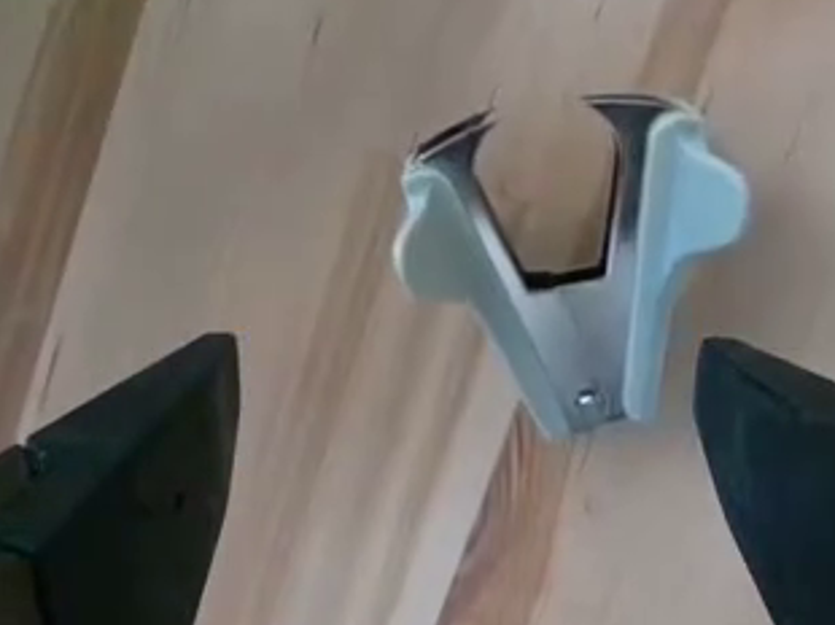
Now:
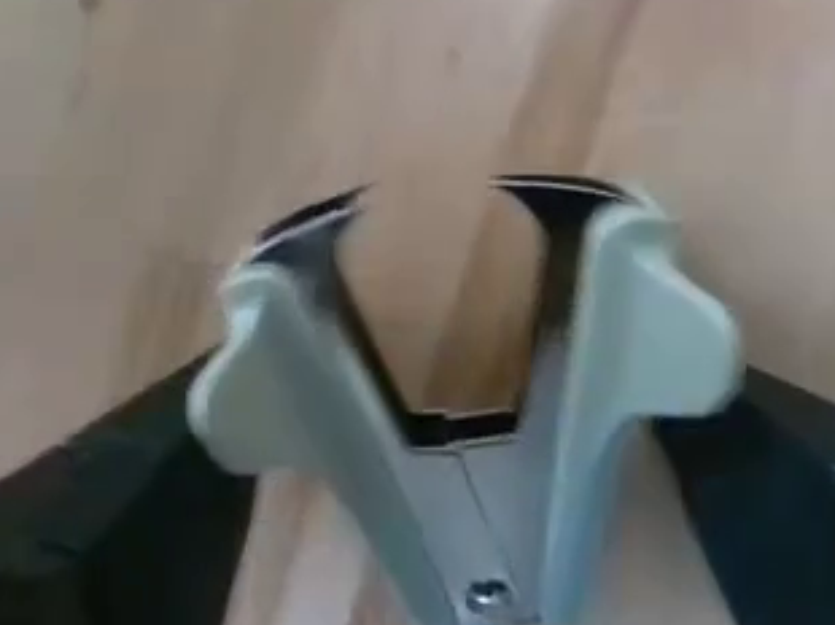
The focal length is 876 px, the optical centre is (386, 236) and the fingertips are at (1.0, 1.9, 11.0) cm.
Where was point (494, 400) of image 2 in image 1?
[586, 257]
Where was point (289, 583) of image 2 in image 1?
[465, 396]
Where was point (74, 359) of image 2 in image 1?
[305, 230]
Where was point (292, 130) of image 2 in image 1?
[473, 68]
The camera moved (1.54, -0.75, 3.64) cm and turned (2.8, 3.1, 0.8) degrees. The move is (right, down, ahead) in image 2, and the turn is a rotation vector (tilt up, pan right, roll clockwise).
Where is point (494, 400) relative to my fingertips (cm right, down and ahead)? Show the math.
Same point in image 1: (586, 257)
Lens distortion: small
Without the rotation = (586, 257) rotated by (-2.8, -3.1, -0.8) degrees = (538, 297)
Disparity in y = 297 - 400 = -103 px
Pixels from centre = 297 - 236 = 61 px
Depth = (focal length × move down - pixels from centre × move ahead) / disparity = (876 × (-0.75) - 61 × 3.64) / (-103) = (-657 - 222.04) / (-103) = -879.04 / (-103) = 8.5 cm
Right of the camera = (x - centre x) × depth / focal length = (494 - 386) × 8.5 / 876 = 1.0 cm
Down from the camera = (y - centre y) × depth / focal length = (400 - 236) × 8.5 / 876 = 1.6 cm
From the fingertips = (right, down, depth) - fingertips = (1.0, 1.6, 8.5) - (1.0, 1.9, 11.0) = (0.0, -0.3, -2.5) cm
Between the fingers? maybe
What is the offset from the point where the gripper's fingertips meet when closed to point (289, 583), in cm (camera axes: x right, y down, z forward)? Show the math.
Same point in image 1: (465, 396)
Lens distortion: small
Without the rotation = (465, 396) rotated by (-2.8, -3.1, -0.8) degrees = (420, 439)
Disparity in y = 439 - 583 = -144 px
Pixels from centre = 439 - 236 = 203 px
Depth = (focal length × move down - pixels from centre × move ahead) / disparity = (876 × (-0.75) - 203 × 3.64) / (-144) = (-657 - 738.92) / (-144) = -1395.92 / (-144) = 9.7 cm
Right of the camera = (x - centre x) × depth / focal length = (289 - 386) × 9.7 / 876 = -1.1 cm
Down from the camera = (y - centre y) × depth / focal length = (583 - 236) × 9.7 / 876 = 3.8 cm
From the fingertips = (right, down, depth) - fingertips = (-1.1, 3.8, 9.7) - (1.0, 1.9, 11.0) = (-2.1, 1.9, -1.3) cm
Between the fingers? maybe
